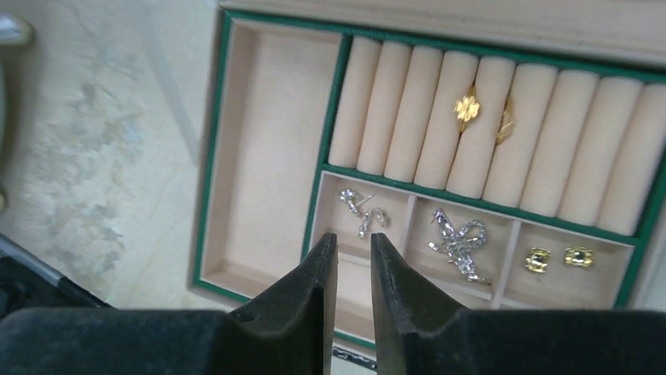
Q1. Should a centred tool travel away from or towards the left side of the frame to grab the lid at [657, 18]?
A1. away from

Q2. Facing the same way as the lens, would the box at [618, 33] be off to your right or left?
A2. right

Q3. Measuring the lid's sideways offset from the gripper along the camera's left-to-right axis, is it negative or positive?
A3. positive

